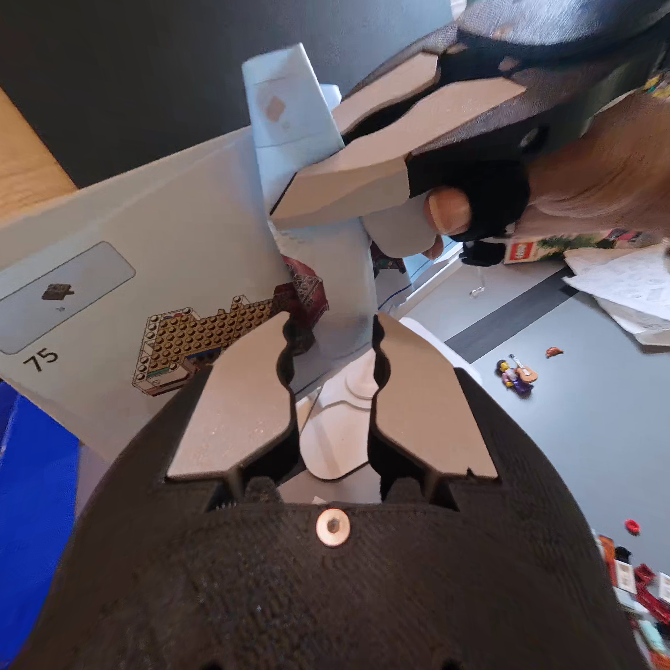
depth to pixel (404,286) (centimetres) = 20.1
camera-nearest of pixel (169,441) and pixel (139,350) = pixel (169,441)
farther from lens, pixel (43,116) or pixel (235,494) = pixel (43,116)
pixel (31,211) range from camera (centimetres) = 10.5
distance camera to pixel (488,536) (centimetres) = 4.9
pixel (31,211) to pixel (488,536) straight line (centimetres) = 17.1
